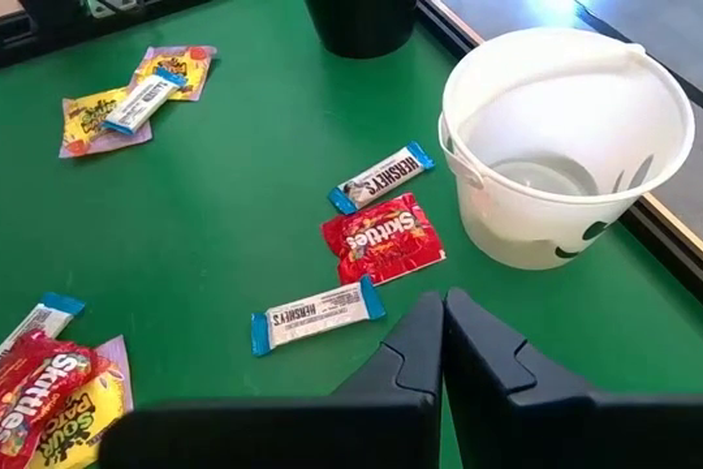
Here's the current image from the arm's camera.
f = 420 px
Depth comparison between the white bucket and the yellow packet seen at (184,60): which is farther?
The yellow packet

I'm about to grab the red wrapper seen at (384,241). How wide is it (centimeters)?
About 7.7 centimetres

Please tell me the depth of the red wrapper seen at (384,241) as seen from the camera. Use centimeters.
About 33.4 centimetres

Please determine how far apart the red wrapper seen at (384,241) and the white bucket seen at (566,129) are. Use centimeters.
About 17.3 centimetres

